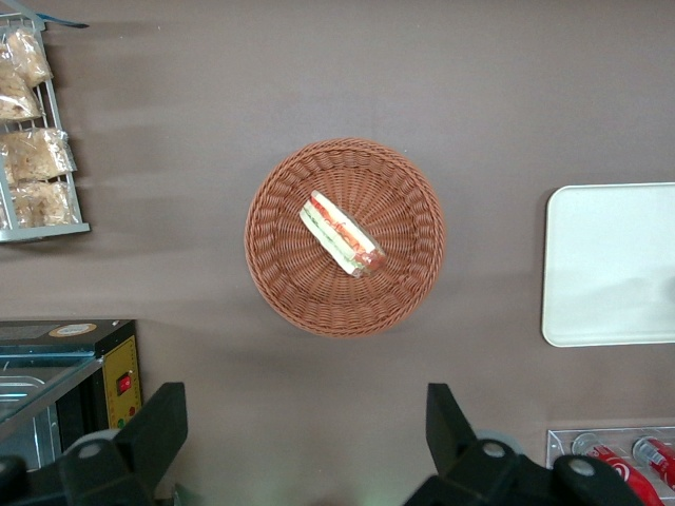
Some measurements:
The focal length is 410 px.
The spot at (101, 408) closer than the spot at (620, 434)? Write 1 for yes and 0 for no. 1
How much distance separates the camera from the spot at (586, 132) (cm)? 60.3
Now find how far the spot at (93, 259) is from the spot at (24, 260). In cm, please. 10.4
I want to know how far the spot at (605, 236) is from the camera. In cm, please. 62.7
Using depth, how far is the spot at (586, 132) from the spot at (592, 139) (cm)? 1.4
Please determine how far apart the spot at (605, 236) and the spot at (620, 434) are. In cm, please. 33.9
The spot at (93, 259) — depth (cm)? 62.3
